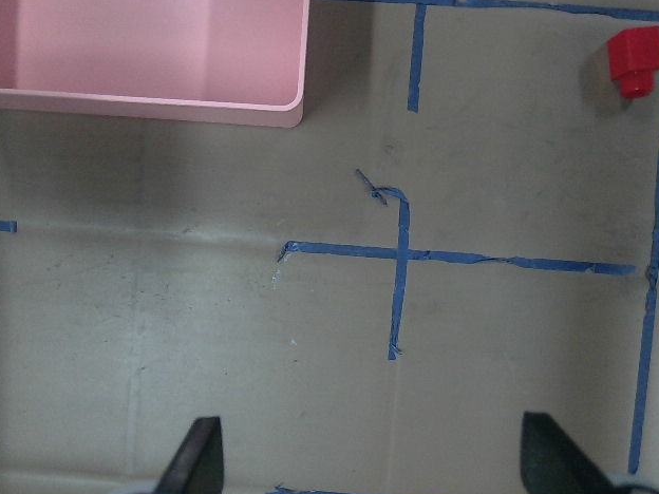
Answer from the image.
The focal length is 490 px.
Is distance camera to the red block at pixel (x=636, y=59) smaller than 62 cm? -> Yes
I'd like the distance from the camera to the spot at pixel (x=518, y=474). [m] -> 0.473 m
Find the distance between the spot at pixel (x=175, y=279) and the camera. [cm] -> 47.6 cm
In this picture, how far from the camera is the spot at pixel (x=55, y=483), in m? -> 0.484 m
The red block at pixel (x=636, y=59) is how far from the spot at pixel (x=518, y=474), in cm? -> 39.7 cm
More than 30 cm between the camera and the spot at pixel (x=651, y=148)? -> Yes
